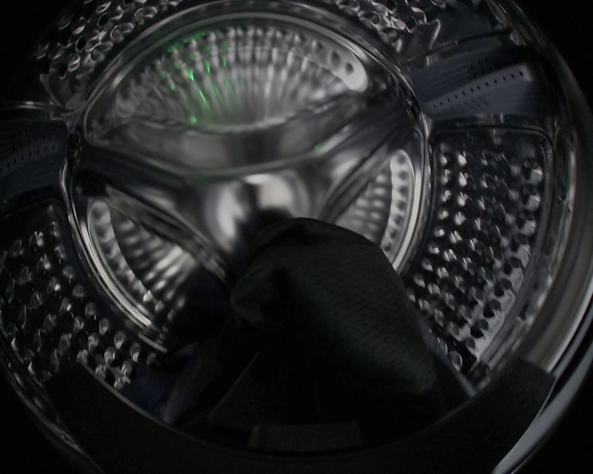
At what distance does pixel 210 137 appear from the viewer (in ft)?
0.367

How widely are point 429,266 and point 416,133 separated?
7.89 inches

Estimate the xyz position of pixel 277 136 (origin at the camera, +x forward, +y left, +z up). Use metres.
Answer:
(0.121, 0.014, 0.084)

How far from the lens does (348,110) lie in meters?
0.138

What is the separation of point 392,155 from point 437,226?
13.1 cm

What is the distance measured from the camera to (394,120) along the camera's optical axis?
157 mm

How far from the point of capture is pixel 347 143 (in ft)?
0.482

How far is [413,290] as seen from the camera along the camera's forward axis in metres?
0.217

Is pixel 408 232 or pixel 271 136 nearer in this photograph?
pixel 271 136

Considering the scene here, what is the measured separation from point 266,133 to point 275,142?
0.011m

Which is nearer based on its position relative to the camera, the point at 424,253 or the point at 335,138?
the point at 335,138

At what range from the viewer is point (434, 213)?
19.9 centimetres

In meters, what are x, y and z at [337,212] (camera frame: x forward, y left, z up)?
(0.167, -0.045, 0.026)

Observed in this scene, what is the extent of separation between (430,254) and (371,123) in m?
0.208

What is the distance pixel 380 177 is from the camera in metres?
0.184

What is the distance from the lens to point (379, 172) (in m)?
0.180

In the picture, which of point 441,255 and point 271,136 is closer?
point 271,136

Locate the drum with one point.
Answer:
[488,235]
